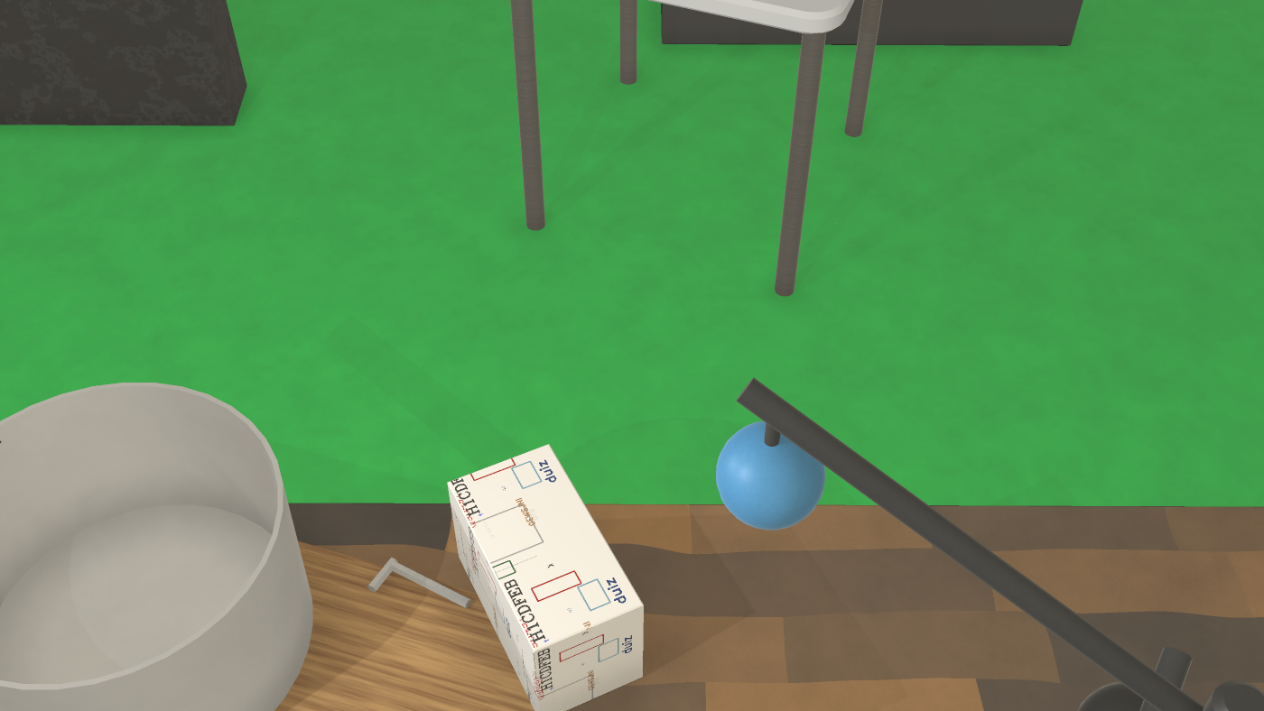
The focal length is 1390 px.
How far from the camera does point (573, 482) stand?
1717 mm

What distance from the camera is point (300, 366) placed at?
1.85 m

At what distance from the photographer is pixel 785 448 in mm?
327

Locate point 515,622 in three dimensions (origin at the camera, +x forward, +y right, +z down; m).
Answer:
(0.754, -0.063, 0.145)

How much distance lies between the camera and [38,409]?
2.615ft

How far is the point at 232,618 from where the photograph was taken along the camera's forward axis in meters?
0.71

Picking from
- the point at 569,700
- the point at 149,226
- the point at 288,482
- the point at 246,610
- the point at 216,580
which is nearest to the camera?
the point at 246,610

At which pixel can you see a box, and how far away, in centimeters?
[547, 580], 76.1 centimeters

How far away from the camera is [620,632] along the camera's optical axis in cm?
75.9

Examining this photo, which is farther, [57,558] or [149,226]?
[149,226]

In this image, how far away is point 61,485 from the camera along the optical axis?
84.1 cm

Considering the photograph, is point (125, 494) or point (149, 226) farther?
point (149, 226)

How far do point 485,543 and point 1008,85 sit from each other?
1.74 m

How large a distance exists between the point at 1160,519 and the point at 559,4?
1.76 meters

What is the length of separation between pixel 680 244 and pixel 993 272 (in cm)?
44.8

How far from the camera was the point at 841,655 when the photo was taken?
32.23 inches

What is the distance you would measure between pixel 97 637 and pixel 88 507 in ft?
0.29

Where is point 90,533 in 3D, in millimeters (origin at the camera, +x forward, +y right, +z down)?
(871, -339, 112)
